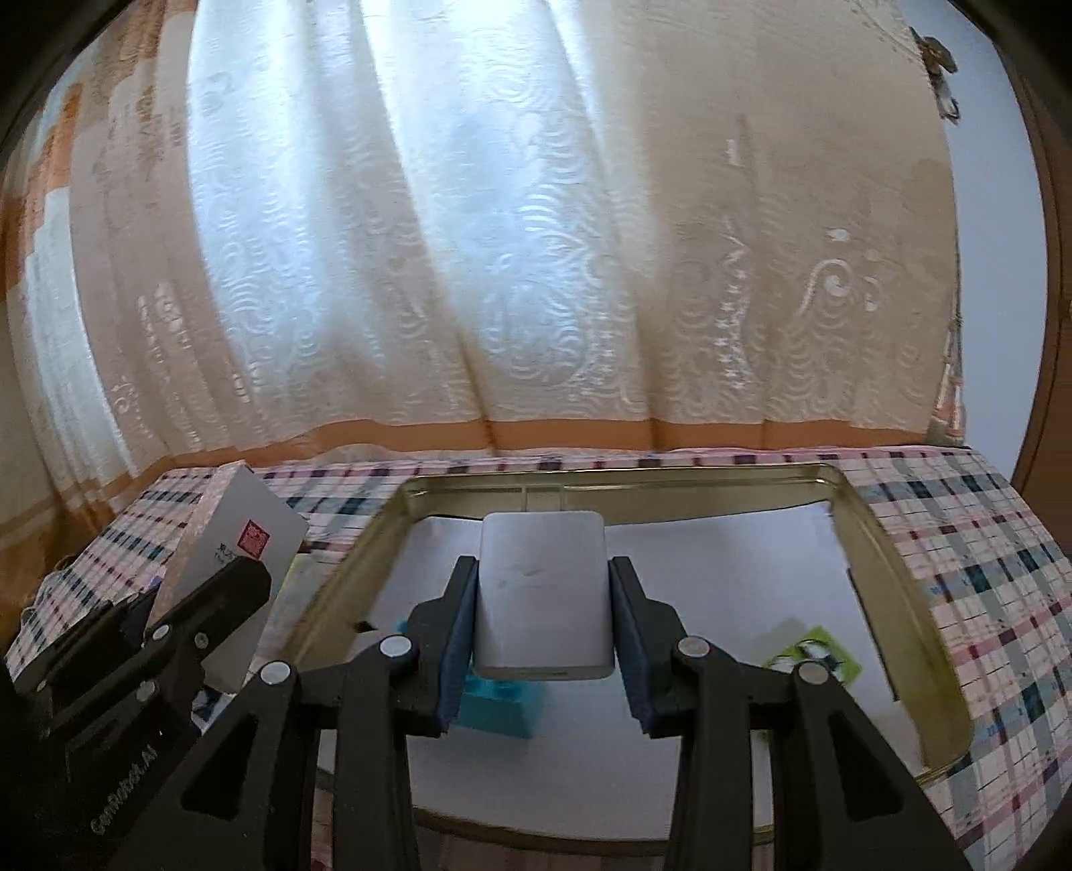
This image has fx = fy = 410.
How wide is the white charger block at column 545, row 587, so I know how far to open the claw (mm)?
approx. 35 mm
